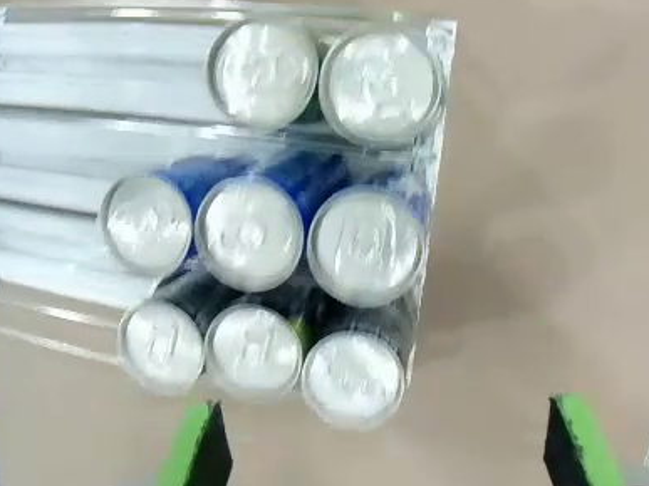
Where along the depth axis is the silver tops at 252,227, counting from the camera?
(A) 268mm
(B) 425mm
A
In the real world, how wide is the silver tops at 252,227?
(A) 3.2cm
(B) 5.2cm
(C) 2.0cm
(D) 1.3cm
B
